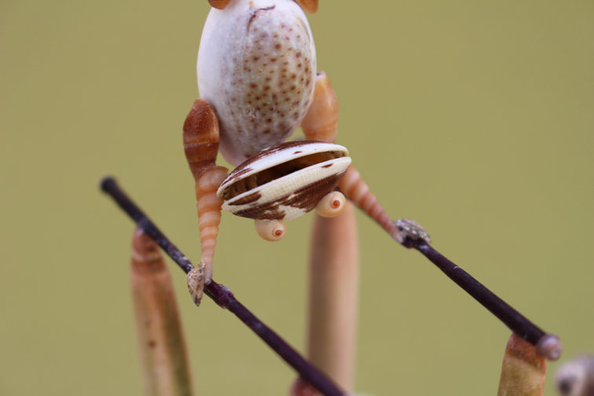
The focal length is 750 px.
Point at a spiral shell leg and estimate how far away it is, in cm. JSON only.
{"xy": [204, 187], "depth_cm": 12.2}
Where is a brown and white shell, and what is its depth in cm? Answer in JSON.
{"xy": [284, 180], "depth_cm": 11.3}
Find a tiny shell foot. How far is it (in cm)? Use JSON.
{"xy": [196, 283], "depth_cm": 11.7}
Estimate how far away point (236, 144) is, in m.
0.129
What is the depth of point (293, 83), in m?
0.121
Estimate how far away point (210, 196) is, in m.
0.122
